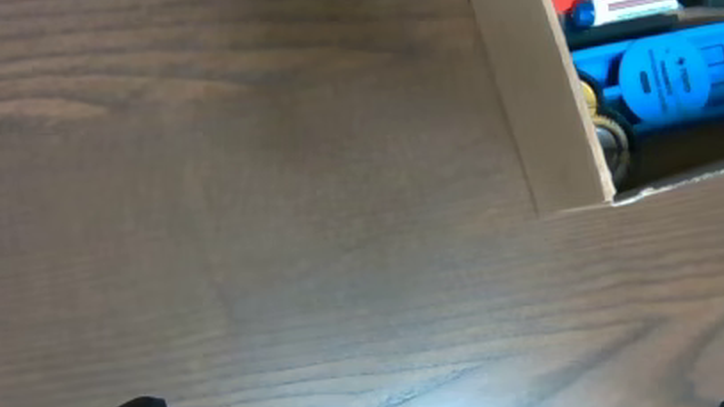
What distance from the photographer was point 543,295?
319 mm

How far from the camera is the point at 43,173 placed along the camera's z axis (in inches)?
12.94

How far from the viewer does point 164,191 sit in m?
0.327

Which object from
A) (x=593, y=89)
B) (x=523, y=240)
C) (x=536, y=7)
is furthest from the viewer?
(x=523, y=240)

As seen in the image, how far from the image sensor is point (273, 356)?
1.042 feet

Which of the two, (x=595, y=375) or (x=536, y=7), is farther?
(x=595, y=375)

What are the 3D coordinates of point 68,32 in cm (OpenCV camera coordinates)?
(-15.6, -9.2, 33.6)

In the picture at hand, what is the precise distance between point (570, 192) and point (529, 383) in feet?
0.393

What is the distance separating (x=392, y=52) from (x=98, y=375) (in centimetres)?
23.6

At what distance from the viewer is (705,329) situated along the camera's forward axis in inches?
12.43

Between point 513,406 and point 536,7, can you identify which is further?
point 513,406

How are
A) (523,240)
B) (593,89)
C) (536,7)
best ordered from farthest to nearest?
(523,240), (593,89), (536,7)

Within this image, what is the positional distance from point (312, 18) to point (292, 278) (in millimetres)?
146

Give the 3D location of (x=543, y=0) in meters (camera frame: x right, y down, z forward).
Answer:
(0.075, -0.084, 0.234)

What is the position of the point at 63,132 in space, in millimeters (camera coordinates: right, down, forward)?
(-157, -37, 331)

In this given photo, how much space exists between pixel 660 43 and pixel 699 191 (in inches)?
3.59

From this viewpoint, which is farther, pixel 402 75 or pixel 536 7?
pixel 402 75

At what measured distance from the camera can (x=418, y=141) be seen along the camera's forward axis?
0.328m

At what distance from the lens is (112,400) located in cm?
31.7

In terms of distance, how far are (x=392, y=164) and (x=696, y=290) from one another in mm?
195

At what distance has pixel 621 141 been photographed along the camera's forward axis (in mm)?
303

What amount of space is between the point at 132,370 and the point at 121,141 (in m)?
0.123

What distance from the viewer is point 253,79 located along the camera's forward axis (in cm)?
33.2
